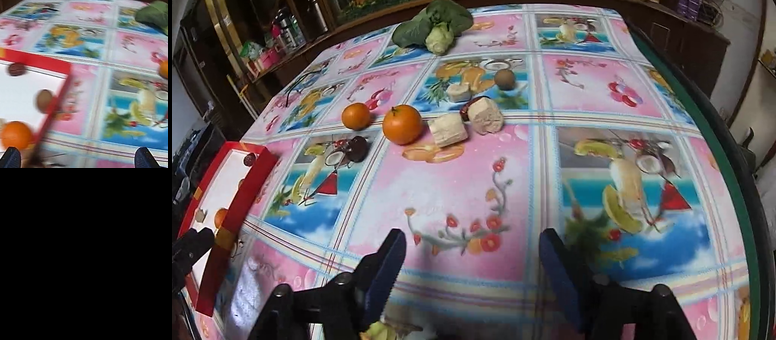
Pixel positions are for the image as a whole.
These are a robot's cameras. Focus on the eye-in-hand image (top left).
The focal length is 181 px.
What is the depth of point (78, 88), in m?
0.243
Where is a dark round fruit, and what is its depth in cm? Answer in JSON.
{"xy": [16, 69], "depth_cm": 24.2}
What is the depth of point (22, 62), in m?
0.257
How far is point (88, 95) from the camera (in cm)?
23.6
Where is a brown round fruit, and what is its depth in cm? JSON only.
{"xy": [45, 101], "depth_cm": 19.7}
